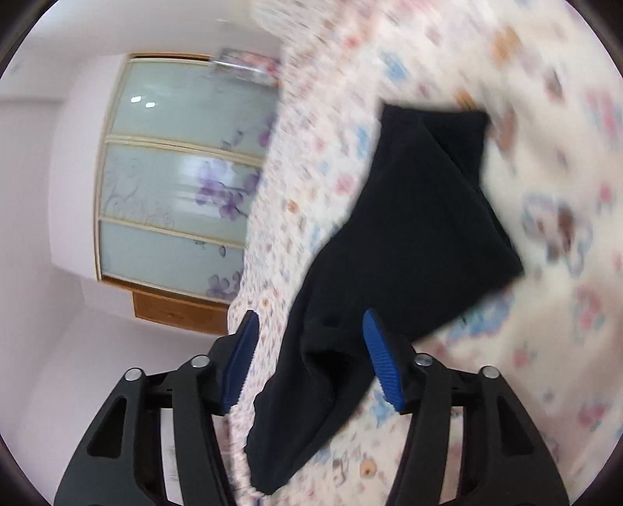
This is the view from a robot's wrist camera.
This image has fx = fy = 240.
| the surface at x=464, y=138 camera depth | 0.127 metres |
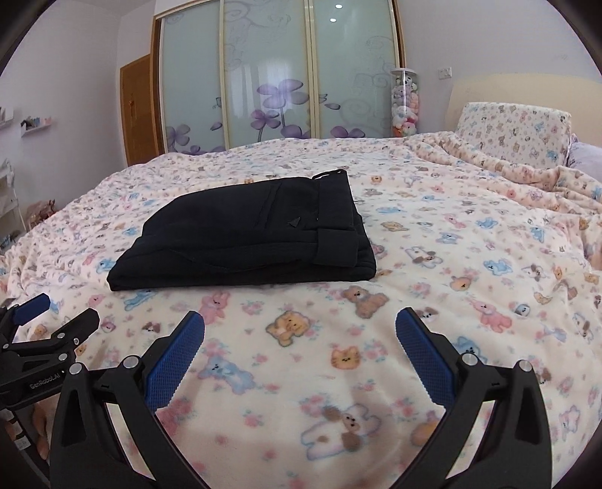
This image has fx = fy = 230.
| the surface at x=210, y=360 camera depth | 0.146 metres |
